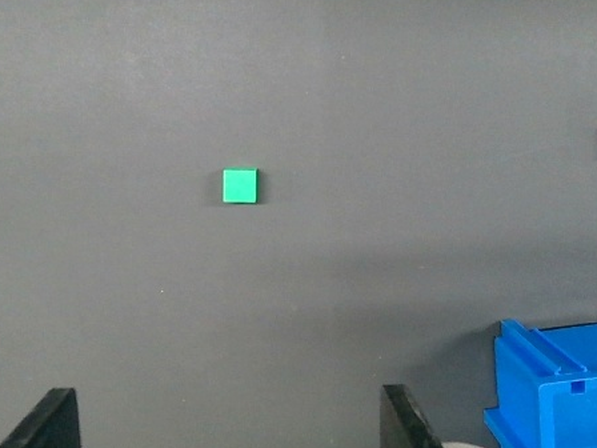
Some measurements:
The camera is separated from the surface at x=220, y=28 by 55.6 cm.
In camera coordinates, the surface at x=56, y=10 has a depth of 54.4 cm.
The surface at x=221, y=118 sits 57.4 cm from the camera.
Measured from the camera, the surface at x=501, y=260 is 61.8 cm away.
The range from the camera to the surface at x=345, y=447 is 65.6 cm.
The surface at x=475, y=94 has a depth from the camera of 58.1 cm.
The estimated distance from the surface at x=529, y=274 to the surface at x=475, y=94 is 22.0 cm.
